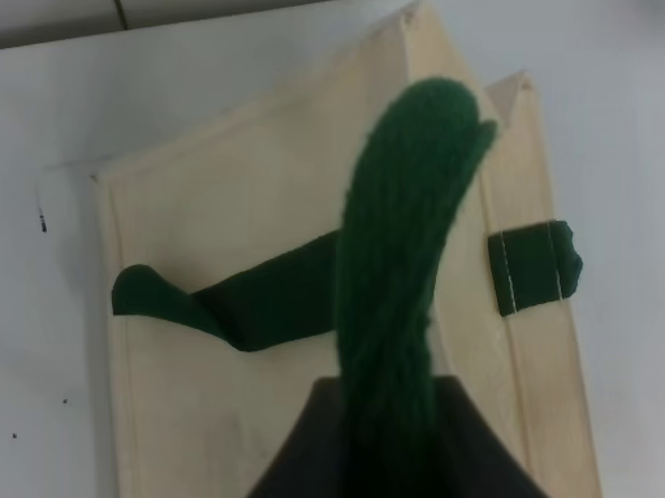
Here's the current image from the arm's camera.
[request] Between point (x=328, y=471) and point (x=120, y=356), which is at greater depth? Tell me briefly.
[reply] For point (x=328, y=471) versus point (x=120, y=356), the deeper object is point (x=120, y=356).
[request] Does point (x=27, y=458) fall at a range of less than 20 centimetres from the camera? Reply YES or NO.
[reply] NO.
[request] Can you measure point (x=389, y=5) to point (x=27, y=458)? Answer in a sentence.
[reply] The direct distance between point (x=389, y=5) and point (x=27, y=458) works out to 31.3 centimetres.
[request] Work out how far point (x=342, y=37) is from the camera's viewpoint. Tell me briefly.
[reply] The z-distance from the camera to point (x=342, y=37) is 46.0 centimetres.
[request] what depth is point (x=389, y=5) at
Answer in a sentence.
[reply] Seen from the camera, point (x=389, y=5) lies at a depth of 47.0 centimetres.
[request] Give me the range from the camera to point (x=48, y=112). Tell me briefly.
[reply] The image puts point (x=48, y=112) at a depth of 42.7 centimetres.
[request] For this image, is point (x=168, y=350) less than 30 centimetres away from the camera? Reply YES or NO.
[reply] NO.
